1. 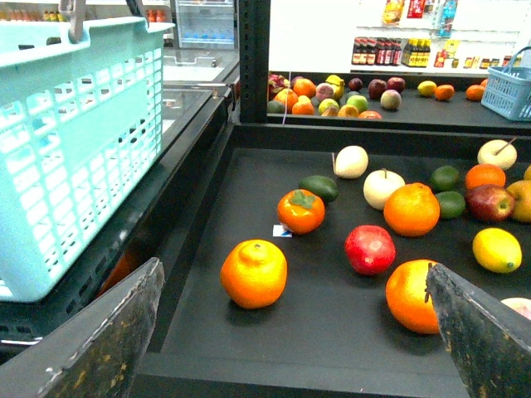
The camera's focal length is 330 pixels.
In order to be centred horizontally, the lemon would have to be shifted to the left.
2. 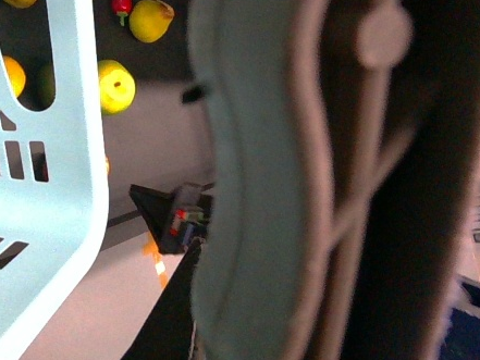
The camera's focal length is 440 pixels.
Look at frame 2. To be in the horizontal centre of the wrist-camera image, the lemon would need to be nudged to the right.
